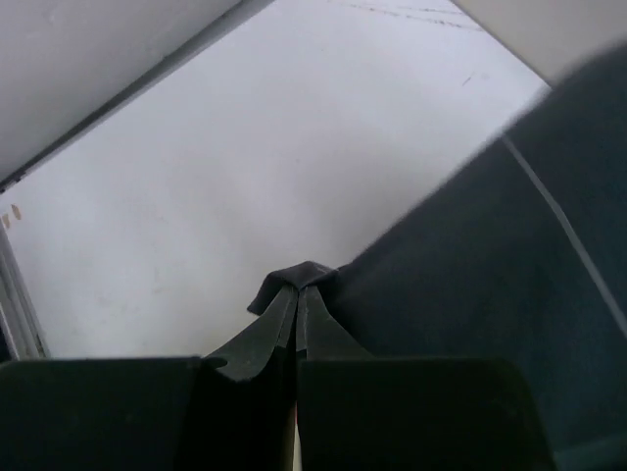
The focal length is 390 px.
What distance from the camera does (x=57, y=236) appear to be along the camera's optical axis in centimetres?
53.8

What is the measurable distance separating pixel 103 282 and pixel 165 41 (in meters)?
0.398

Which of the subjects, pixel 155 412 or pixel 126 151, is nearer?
pixel 155 412

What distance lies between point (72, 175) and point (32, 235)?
10.2 cm

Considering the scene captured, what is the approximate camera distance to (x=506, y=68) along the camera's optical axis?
48.1cm

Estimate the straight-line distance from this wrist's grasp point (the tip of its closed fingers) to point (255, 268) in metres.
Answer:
0.327

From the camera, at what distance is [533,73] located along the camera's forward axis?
473 mm

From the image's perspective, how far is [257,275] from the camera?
466 mm

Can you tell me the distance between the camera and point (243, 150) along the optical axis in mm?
519

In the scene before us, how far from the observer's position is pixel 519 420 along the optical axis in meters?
0.030

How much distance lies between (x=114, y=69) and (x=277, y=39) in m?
0.274

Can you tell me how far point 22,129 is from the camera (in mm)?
605

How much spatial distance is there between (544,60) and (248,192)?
1.275 ft

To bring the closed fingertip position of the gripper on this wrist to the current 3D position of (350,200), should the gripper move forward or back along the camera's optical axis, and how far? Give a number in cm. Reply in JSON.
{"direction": "forward", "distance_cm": 32.1}

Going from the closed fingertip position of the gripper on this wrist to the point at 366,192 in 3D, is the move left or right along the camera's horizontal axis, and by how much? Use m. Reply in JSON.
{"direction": "right", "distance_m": 0.067}

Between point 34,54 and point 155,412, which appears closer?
point 155,412

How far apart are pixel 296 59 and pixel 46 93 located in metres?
0.387

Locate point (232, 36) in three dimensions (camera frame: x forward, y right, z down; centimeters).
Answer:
(57.9, -12.5, -30.3)

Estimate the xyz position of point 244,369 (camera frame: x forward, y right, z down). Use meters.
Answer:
(0.069, -0.013, 0.023)

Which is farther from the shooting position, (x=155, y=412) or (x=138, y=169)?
(x=138, y=169)

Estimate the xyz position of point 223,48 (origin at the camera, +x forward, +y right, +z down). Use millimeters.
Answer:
(576, -137, -284)

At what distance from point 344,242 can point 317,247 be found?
0.032 m

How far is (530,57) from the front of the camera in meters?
0.464

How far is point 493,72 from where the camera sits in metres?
0.483

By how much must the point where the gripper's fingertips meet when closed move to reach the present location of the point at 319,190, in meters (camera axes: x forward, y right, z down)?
(0.333, 0.011, -0.078)
